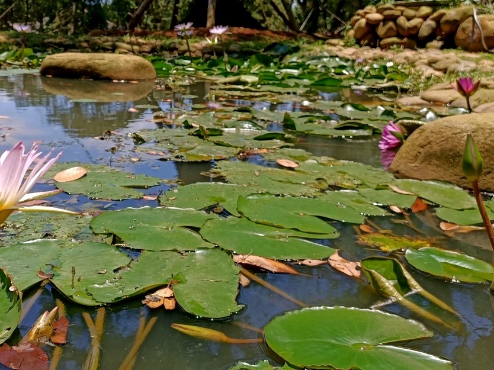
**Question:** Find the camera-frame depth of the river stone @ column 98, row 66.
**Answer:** 368.3 cm

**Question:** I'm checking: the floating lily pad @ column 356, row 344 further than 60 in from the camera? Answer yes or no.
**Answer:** no

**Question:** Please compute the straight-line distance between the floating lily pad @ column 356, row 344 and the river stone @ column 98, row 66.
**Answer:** 316.2 cm

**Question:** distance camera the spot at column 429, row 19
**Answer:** 494.7 cm

